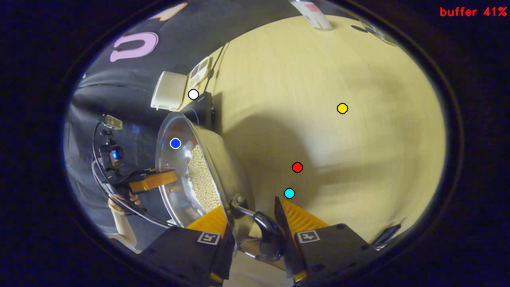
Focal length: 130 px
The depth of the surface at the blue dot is 23.5 centimeters.
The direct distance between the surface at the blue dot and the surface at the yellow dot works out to 33.3 centimeters.
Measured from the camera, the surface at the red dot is 22.4 centimeters away.
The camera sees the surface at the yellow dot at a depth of 17.2 centimeters.
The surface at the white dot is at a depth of 48.5 centimeters.
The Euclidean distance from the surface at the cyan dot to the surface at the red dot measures 6.1 centimeters.
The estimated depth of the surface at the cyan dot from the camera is 23.1 centimeters.
